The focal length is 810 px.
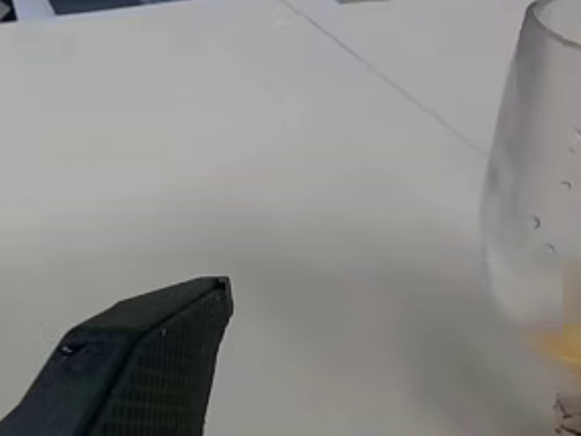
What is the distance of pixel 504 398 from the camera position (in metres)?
0.305

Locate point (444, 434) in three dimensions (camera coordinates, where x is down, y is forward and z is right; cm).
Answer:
(8.1, 29.3, 5.7)

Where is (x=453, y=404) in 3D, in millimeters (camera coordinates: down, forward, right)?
(72, 305, 63)

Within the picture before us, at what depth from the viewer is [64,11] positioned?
3.599 ft

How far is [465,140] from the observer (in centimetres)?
48.6

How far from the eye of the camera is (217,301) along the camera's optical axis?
0.332 feet

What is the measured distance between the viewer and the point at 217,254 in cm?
40.2

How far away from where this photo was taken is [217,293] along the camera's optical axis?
0.101m

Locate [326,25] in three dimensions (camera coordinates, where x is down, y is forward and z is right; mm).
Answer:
(-158, 665, 30)

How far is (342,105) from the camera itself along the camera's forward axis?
539 mm

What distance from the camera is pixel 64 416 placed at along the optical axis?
0.069 metres

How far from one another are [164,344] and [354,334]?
0.268 metres

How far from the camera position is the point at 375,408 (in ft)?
1.011

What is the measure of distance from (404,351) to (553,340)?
0.139 meters
